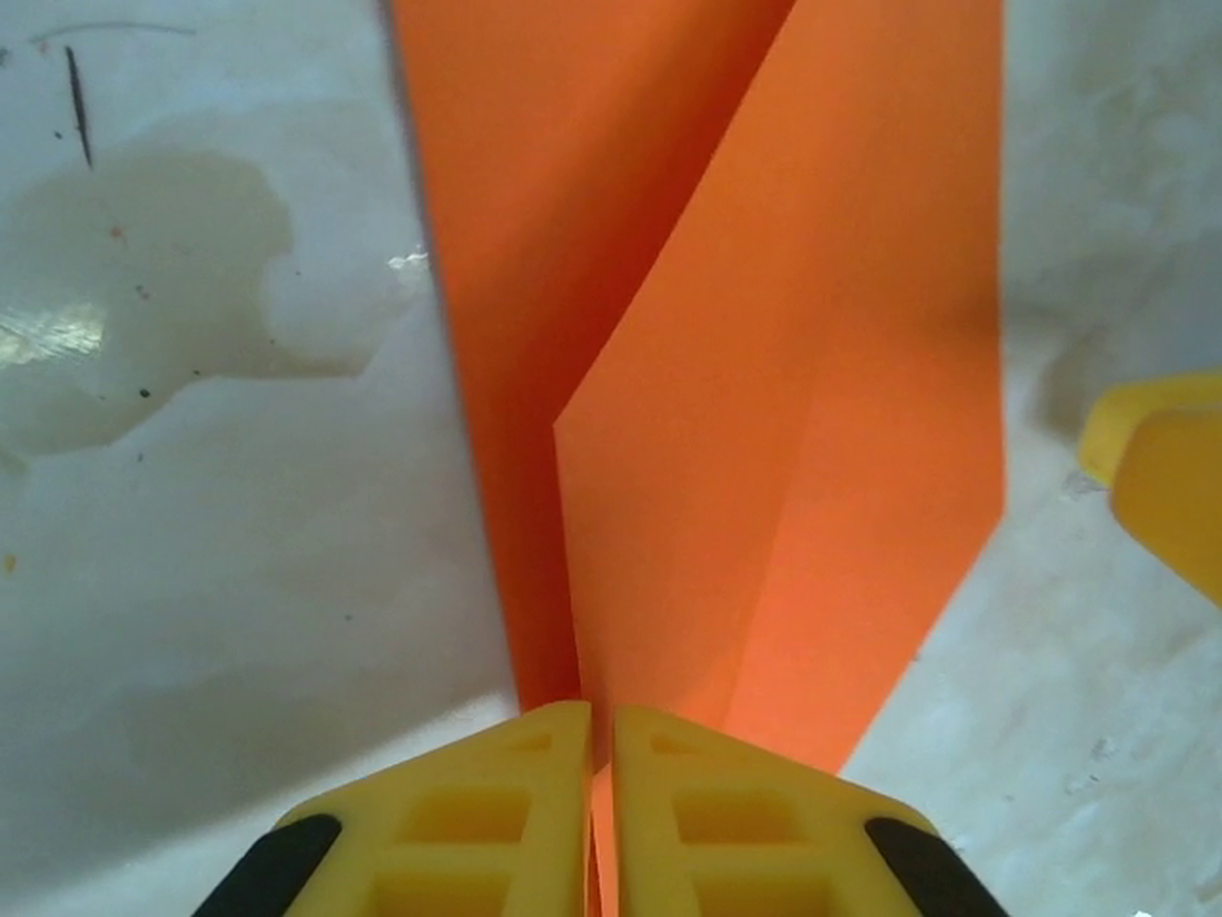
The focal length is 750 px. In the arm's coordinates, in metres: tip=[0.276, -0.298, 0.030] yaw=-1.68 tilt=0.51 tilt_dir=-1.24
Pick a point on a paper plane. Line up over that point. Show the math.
Paper plane: pixel (764, 381)
Going straight down, the gripper lands at: (557, 684)
Gap right in the picture ≈ 0.031 m
Gap up in the picture ≈ 0.042 m
Picture right, in the arm's axes = (cos(yaw), sin(yaw)) = (cos(-1.68), sin(-1.68)) = (-0.109, -0.994)
Picture up, in the arm's axes = (-sin(yaw), cos(yaw)) = (0.994, -0.109)
Move = gap right × picture right + gap up × picture up = 0.031 × (-0.109, -0.994) + 0.042 × (0.994, -0.109) = (0.038, -0.035) m
Target = tip + move = (0.276, -0.298) + (0.038, -0.035) = (0.314, -0.333) m
Distance to move = √(0.038² + (-0.035)²) = 0.052 m
Lined up to begin with (within 0.02 m)? 0.052 ≥ 0.02, so no
